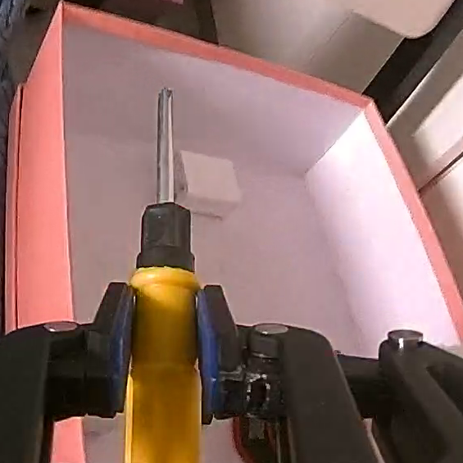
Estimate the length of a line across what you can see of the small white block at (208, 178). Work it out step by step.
Physical size ~ 5.2 cm
Endpoints: (202, 214), (212, 156)
Apparent size = sqrt((212 - 202)**2 + (214 - 156)**2) = 59 px
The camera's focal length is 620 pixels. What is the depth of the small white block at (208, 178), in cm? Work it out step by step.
Distance from the camera = focal length * physical size / apparent size = 620 * 5.2 / 59 = 54.6 cm
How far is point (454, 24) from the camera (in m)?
0.51
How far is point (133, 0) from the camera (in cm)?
119.5
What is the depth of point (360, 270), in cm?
52.7
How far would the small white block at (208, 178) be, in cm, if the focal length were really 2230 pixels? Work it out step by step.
Distance from the camera = focal length * physical size / apparent size = 2230 * 5.2 / 59 = 196.5 cm
